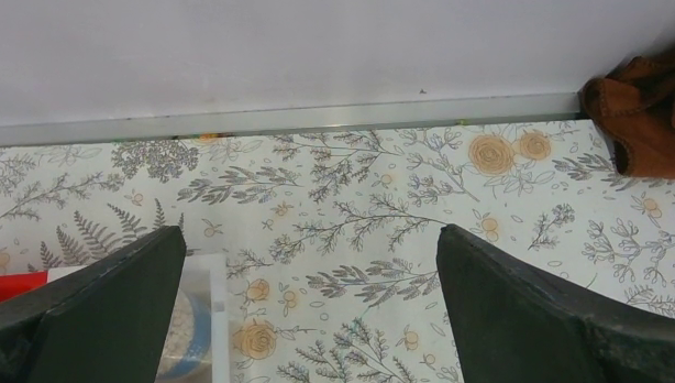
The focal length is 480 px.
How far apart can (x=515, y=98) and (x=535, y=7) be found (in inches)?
5.03

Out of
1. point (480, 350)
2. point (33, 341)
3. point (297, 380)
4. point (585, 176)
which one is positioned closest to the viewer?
point (33, 341)

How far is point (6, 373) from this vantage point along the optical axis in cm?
6.3

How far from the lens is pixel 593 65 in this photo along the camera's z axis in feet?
1.416

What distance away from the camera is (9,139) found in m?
0.441

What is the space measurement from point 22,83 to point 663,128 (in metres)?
0.549

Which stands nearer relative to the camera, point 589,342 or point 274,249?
point 589,342

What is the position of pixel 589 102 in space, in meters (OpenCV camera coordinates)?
(0.235, -0.083, 0.453)

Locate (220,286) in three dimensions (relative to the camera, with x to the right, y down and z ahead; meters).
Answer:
(-0.079, 0.064, 0.319)

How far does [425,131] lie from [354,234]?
4.67 inches

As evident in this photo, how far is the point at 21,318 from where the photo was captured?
7.4 cm

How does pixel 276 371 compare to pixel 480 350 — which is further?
pixel 276 371

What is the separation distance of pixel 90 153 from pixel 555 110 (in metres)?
0.442

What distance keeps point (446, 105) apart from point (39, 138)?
1.305 feet

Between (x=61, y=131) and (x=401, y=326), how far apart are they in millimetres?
366

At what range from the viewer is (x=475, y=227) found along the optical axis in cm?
40.9

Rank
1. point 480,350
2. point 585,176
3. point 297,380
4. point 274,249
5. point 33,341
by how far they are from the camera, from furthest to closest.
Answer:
point 585,176, point 274,249, point 297,380, point 480,350, point 33,341

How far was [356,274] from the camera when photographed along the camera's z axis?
0.393m

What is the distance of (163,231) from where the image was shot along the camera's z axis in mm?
133

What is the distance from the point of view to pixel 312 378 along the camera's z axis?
1.199ft

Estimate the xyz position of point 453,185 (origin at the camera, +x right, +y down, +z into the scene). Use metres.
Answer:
(0.101, -0.006, 0.423)

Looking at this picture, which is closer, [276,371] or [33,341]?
[33,341]

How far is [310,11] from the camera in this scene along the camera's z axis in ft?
1.104
